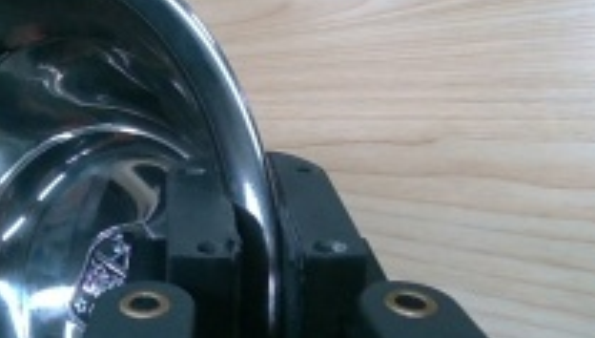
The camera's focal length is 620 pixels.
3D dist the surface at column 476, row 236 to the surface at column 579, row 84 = 71 millimetres
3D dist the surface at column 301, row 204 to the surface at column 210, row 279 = 20 millimetres
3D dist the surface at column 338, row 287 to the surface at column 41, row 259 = 98 millimetres
